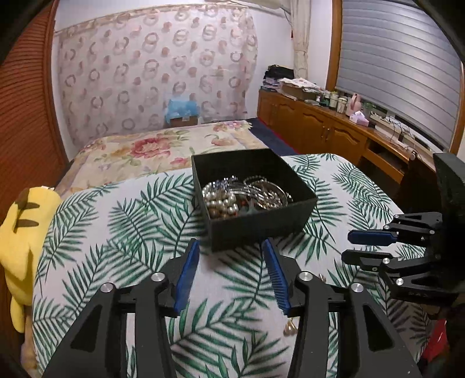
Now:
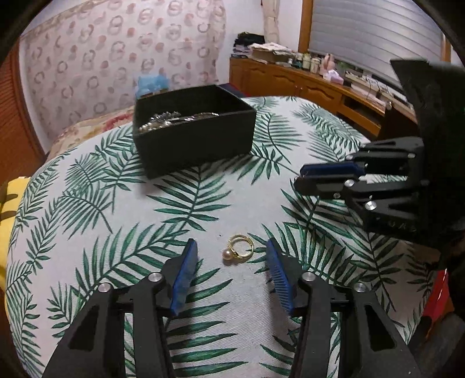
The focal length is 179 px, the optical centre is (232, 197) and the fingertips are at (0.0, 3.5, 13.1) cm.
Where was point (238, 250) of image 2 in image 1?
[295, 324]
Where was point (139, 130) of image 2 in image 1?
[203, 198]
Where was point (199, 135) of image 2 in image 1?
[268, 221]
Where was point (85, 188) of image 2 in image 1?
[137, 246]
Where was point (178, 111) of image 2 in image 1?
[236, 176]
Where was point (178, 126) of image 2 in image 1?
[253, 215]
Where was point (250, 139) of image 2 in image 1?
[307, 220]
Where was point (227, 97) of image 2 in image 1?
[284, 168]
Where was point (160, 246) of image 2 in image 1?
[231, 321]
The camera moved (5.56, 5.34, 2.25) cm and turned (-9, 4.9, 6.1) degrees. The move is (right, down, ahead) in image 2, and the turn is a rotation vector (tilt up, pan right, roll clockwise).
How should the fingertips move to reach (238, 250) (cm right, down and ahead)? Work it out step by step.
Same point in image 1: (295, 324)
Lens distortion: too large to triangulate
Depth by eye ≈ 13.4 cm
Right of the camera = (x - centre x) * depth / focal length = (238 - 232) * 13.4 / 179 = 0.4 cm
Down from the camera = (y - centre y) * depth / focal length = (250 - 197) * 13.4 / 179 = 4.0 cm
From the fingertips = (right, down, depth) - fingertips = (0.4, 4.0, 13.4) - (0.0, 3.5, 13.1) = (0.4, 0.5, 0.3) cm
Between the fingers? yes
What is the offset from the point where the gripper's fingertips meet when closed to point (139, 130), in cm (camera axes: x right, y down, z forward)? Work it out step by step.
Same point in image 1: (203, 198)
Lens distortion: too large to triangulate
Depth by eye ≈ 17.9 cm
Right of the camera ≈ -10.8 cm
Down from the camera ≈ -7.9 cm
From the fingertips = (right, down, depth) - fingertips = (-10.8, -7.9, 17.9) - (0.0, 3.5, 13.1) = (-10.8, -11.4, 4.8) cm
Between the fingers? no
